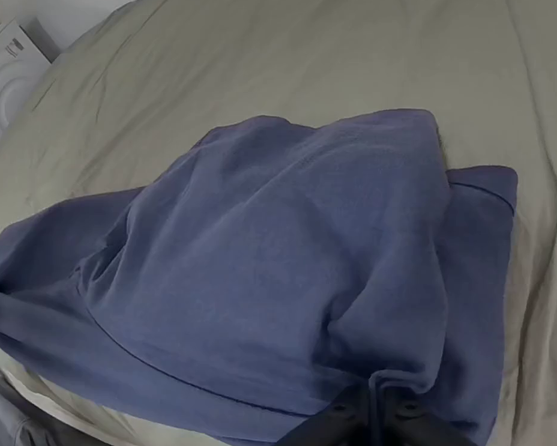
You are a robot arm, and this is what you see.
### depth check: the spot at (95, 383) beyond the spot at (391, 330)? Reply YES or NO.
YES

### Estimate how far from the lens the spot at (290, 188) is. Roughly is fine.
146 mm

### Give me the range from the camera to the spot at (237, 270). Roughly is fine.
143 mm

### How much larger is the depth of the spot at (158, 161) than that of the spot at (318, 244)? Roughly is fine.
155 mm

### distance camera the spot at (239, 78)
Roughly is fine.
294 mm

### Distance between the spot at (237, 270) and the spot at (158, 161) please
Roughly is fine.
182 mm

